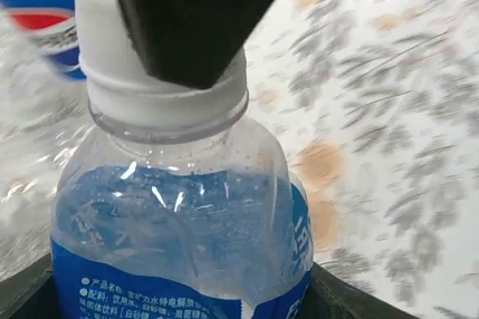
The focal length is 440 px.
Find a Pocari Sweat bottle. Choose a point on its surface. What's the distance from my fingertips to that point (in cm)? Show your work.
Where the fingertips would meet: at (181, 252), depth: about 14.9 cm
Pocari Sweat bottle: at (183, 262), depth: about 9.0 cm
Forward = object depth - fingertip depth = 9.0 - 14.9 = -5.9 cm
Right of the fingertips: about 0.1 cm
Down from the fingertips: about -0.5 cm
Distance = sqrt(forward^2 + right^2 + down^2) = sqrt((-5.9)^2 + 0.1^2 + (-0.5)^2) = 5.9 cm
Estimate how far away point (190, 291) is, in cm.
9.1
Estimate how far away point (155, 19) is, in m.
0.061
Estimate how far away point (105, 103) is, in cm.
7.9
